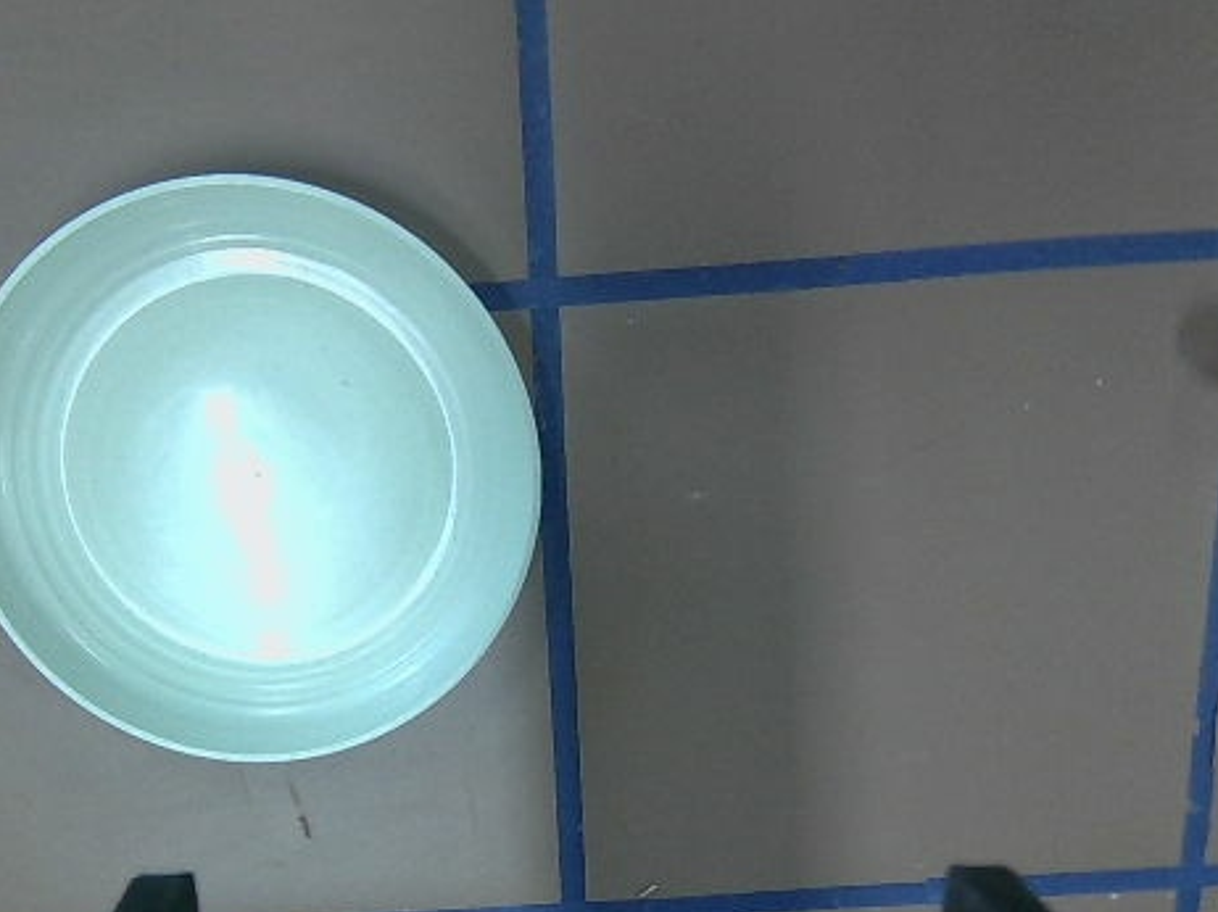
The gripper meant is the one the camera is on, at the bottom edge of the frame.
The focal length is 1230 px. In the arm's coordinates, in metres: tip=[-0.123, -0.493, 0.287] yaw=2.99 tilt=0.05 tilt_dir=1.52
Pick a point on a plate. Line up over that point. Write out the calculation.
Plate: at (243, 459)
Spot straight below the gripper: (527, 517)
Gap right in the image ≈ -0.097 m
Gap up in the image ≈ 0.019 m
Image right, in the arm's axes = (cos(yaw), sin(yaw)) = (cos(2.99), sin(2.99)) = (-0.989, 0.151)
Image up, in the arm's axes = (-sin(yaw), cos(yaw)) = (-0.151, -0.989)
Move = gap right * image right + gap up * image up = -0.097 * (-0.989, 0.151) + 0.019 * (-0.151, -0.989) = (0.093, -0.033) m
New position = tip + move = (-0.123, -0.493) + (0.093, -0.033) = (-0.030, -0.526) m
Length of the move = sqrt(0.093^2 + (-0.033)^2) = 0.099 m
Lined up before the move (within 0.02 m)? 0.099 >= 0.02, so no
